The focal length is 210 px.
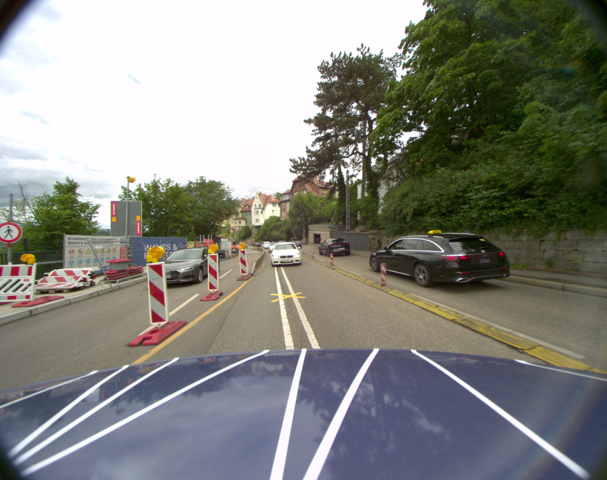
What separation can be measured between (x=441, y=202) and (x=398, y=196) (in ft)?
10.2

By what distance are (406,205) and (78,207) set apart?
58.3ft

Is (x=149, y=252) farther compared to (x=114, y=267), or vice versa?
(x=149, y=252)

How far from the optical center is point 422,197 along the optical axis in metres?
11.1

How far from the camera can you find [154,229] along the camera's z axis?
19.8m

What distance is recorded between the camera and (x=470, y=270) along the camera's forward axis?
4785 mm

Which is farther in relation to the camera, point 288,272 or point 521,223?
point 288,272

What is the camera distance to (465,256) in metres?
4.99

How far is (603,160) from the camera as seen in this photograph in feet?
15.4

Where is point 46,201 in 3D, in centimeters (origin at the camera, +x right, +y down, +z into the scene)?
(-1206, -192, 993)

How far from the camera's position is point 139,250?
41.0 feet

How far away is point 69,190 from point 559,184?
20.6 meters

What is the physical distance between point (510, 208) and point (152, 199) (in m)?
22.4

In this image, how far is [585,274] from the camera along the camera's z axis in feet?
18.6

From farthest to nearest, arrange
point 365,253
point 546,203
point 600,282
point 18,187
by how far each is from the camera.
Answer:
point 365,253 → point 18,187 → point 546,203 → point 600,282

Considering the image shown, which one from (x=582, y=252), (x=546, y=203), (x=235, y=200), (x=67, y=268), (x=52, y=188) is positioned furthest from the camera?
(x=235, y=200)

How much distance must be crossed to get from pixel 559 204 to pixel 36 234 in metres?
19.2

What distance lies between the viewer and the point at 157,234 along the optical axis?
19962 mm

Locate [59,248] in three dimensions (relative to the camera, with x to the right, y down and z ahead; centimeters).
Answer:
(-1164, 27, 1013)

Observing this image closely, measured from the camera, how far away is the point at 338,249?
1604 centimetres

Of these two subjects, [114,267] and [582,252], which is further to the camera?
[114,267]

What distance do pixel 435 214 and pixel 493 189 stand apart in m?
2.56

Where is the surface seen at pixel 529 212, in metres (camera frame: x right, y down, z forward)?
(7.07, -0.94, 6.69)
